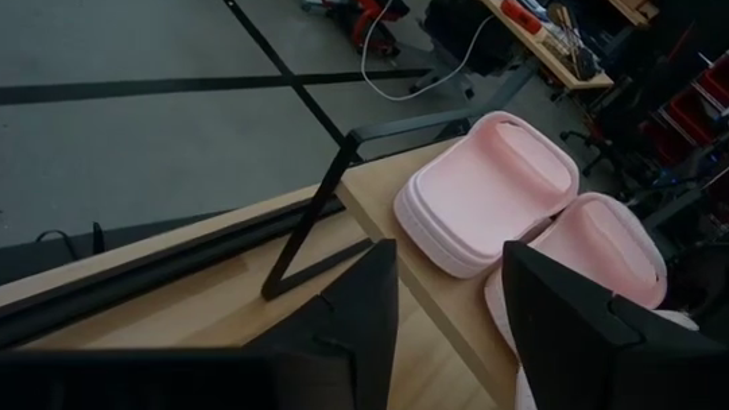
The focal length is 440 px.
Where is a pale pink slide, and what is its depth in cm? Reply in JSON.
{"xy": [487, 192], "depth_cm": 32.3}
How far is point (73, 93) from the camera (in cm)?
144.0
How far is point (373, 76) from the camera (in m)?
2.73
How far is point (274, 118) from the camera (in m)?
1.94
